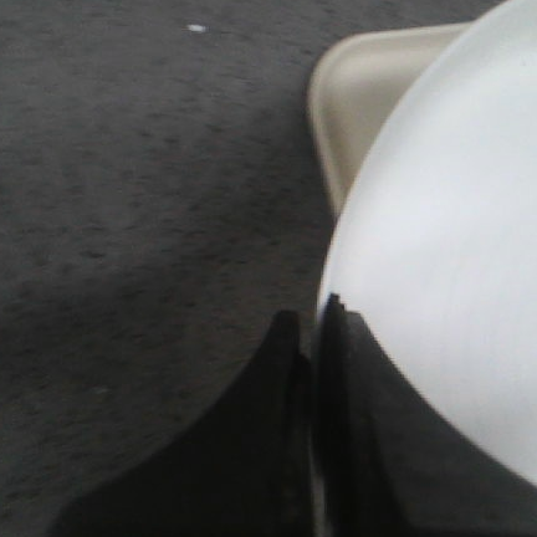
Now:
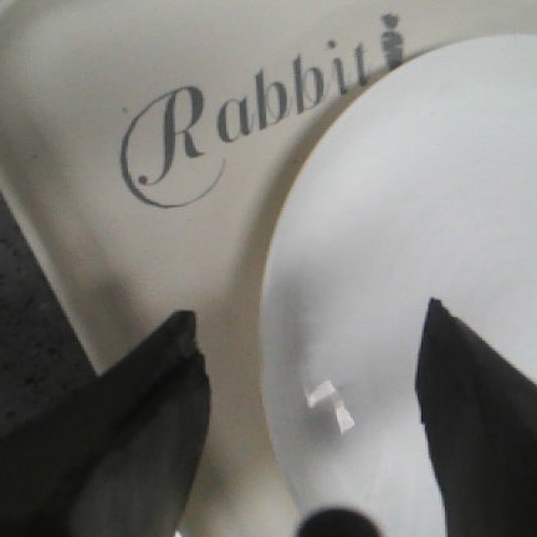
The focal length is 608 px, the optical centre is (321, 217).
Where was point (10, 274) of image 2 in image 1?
[303, 209]
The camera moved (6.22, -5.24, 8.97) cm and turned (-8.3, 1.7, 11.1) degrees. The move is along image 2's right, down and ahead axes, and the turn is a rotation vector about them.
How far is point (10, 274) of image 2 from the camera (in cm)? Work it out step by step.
Match in image 1: (303, 209)
Lens distortion: small
Without the rotation = (303, 209) rotated by (8.3, -1.7, -11.1) degrees = (275, 126)
Disparity in x = 275 - 10 = 265 px
Pixels from centre = 275 - 321 = -46 px
Depth = (focal length · move right - pixels from centre · move ahead) / disparity = (608 · 6.22 - (-46) · 8.97) / 265 = (3781.76 - (-412.62)) / 265 = 4194.38 / 265 = 15.8 cm
